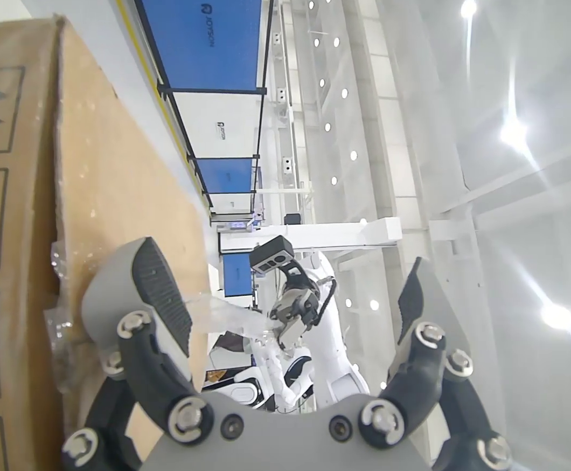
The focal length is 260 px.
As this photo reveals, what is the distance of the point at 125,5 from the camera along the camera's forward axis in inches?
71.43

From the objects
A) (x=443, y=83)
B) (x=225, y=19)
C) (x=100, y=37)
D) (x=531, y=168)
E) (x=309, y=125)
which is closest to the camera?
(x=100, y=37)

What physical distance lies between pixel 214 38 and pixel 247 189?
280.8cm

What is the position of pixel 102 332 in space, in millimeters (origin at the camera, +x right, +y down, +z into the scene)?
(-60, 32, 81)

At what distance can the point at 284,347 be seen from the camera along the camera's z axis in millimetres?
353

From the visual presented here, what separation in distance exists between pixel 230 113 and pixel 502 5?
3.495 metres

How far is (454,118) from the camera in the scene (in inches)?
144.83

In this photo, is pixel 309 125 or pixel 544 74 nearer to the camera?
pixel 544 74

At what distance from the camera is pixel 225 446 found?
5.5 cm

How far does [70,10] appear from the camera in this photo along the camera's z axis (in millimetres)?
1251

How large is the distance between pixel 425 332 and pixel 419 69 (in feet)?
17.689

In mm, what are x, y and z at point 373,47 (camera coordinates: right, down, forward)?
(1620, -3510, 4790)

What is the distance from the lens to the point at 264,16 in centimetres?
251.9

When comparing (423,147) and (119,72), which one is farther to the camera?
(423,147)

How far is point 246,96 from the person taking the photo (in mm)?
2803

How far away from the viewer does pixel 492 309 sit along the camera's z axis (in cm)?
316.9

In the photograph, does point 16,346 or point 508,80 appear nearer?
point 16,346

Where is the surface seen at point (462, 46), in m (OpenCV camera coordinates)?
(2.420, -2.601, 3.416)

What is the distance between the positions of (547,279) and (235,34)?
3.920 metres

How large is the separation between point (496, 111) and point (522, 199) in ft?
3.796

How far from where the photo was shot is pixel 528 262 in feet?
9.127

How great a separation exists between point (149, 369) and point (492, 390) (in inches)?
178.16

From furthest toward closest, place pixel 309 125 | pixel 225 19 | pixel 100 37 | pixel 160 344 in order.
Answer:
1. pixel 309 125
2. pixel 225 19
3. pixel 100 37
4. pixel 160 344
